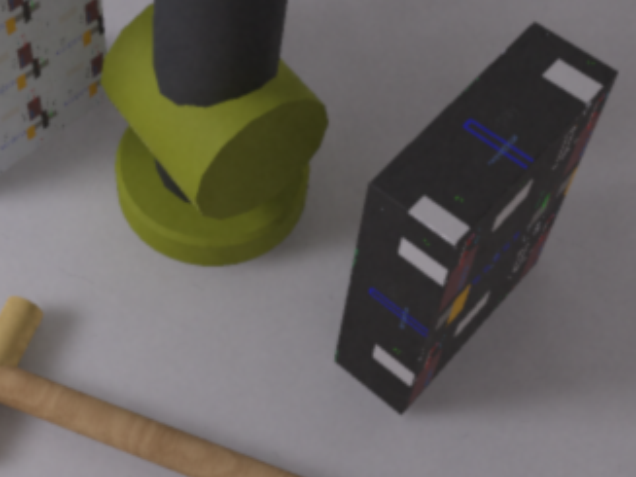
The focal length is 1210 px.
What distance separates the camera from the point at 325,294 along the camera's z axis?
85.7 cm

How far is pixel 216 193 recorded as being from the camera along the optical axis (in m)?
0.781

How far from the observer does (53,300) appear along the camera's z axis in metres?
0.837

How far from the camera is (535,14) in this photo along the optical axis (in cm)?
100.9

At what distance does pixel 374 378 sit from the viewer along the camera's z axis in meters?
0.805

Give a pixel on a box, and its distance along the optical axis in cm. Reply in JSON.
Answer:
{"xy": [465, 213], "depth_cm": 64.4}

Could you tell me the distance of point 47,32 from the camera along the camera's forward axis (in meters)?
0.814
